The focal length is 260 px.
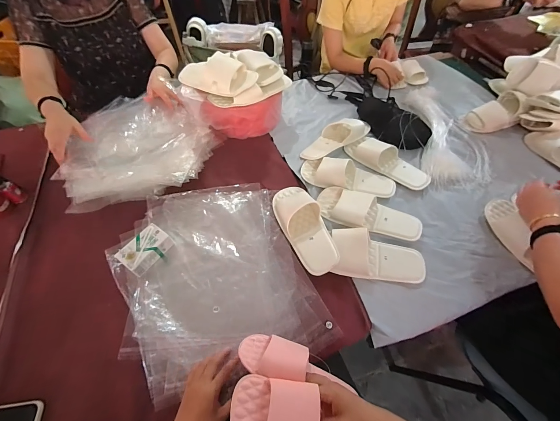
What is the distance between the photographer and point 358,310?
56.5cm

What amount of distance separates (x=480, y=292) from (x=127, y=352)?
2.422ft

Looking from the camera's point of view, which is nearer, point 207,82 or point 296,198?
point 296,198

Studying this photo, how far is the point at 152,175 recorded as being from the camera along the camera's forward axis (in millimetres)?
711

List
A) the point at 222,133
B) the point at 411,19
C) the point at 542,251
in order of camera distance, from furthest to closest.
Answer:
the point at 411,19, the point at 222,133, the point at 542,251

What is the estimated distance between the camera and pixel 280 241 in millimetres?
637

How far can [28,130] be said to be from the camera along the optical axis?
84.3cm

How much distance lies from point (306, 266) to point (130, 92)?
939 mm

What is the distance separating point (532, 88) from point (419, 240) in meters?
0.620

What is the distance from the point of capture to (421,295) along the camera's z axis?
1.889 ft

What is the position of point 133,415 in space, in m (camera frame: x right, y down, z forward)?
(-0.253, 0.353, 0.447)

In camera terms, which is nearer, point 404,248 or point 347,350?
point 404,248

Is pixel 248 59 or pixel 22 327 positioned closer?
pixel 22 327

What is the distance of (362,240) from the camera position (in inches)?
23.35

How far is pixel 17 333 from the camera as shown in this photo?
20.24 inches

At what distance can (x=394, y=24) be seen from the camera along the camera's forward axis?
3.479 ft

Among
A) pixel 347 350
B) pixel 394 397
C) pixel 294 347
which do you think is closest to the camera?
pixel 294 347

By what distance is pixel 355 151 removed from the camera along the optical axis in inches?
31.02

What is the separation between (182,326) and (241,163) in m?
0.472

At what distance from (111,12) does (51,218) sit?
71.1 centimetres

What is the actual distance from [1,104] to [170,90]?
3.911ft

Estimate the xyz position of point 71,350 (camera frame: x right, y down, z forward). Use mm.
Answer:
(-403, 270, 500)

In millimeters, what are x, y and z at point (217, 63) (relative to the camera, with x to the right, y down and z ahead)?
(-172, -404, 715)
